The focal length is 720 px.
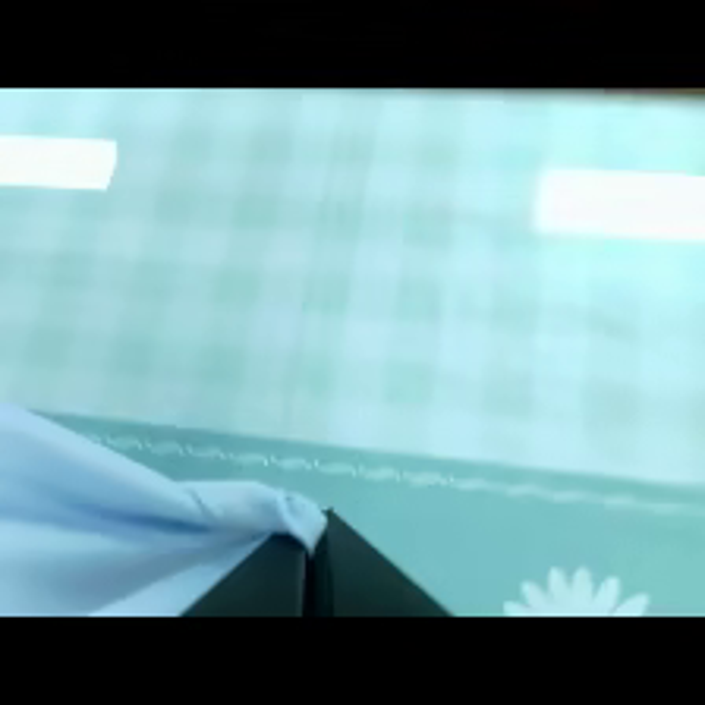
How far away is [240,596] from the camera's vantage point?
137 mm

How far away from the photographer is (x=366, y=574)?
5.90 inches
